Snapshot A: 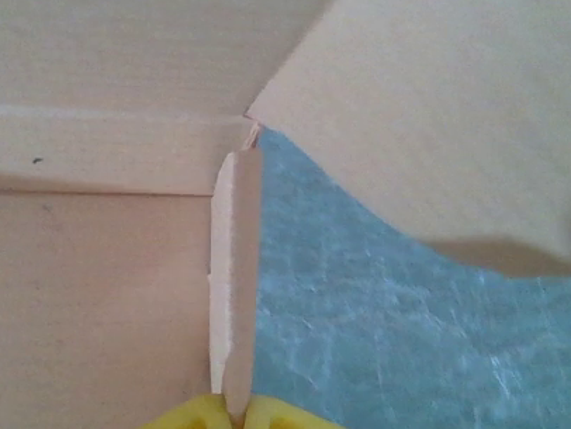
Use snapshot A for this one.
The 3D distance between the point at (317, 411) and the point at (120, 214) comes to 15.7 cm.
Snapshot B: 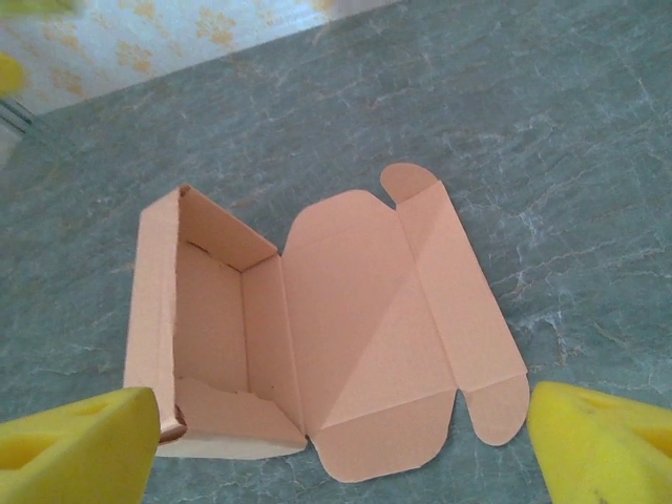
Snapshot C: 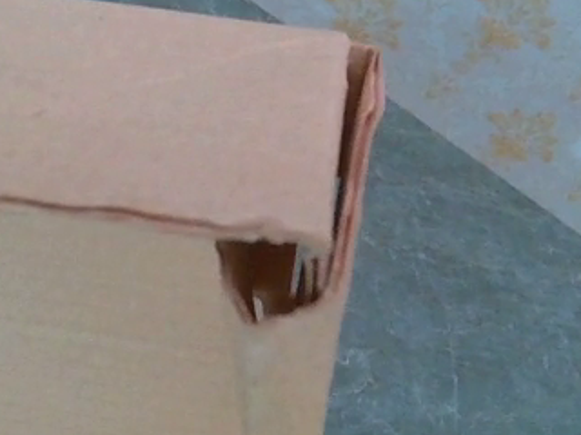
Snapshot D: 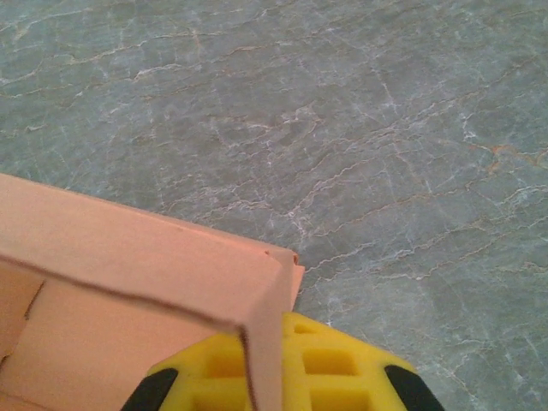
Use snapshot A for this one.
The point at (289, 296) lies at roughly 27.6 cm from the camera.
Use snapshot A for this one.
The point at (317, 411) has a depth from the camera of 24.5 cm.
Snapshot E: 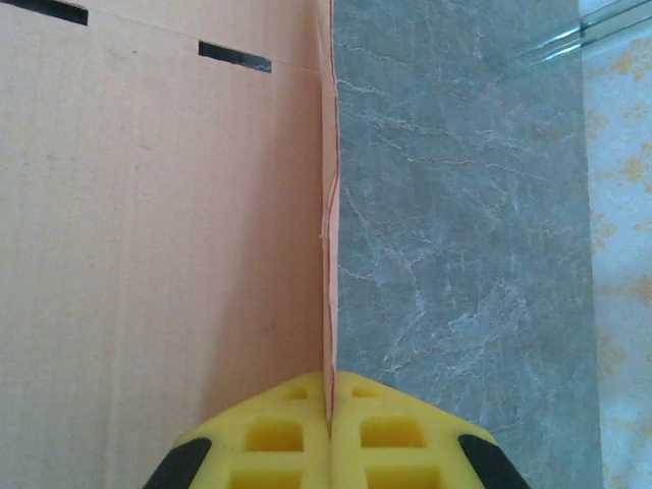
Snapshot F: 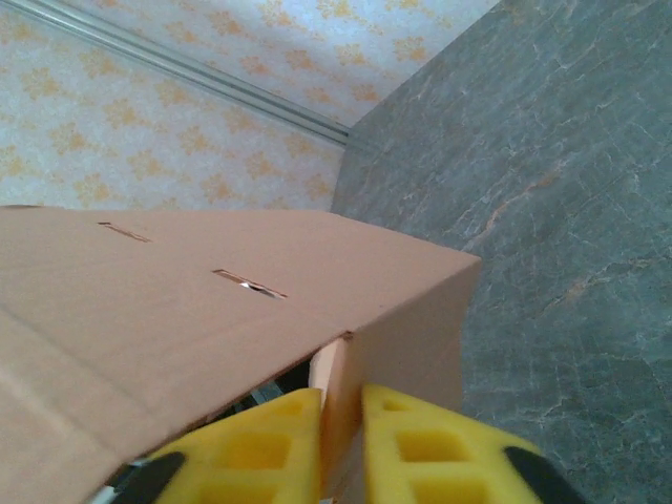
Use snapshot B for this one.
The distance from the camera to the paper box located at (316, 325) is 29.7 cm.
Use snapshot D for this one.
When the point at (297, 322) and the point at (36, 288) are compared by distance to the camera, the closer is the point at (297, 322).
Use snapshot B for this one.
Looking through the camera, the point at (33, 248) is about 49.8 cm away.
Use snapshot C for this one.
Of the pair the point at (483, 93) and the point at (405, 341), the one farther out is the point at (483, 93).
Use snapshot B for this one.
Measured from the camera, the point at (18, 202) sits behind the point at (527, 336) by 33.2 cm.
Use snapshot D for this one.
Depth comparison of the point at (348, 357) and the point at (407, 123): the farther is the point at (407, 123).
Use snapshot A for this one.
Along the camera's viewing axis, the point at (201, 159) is 11.3 cm out.
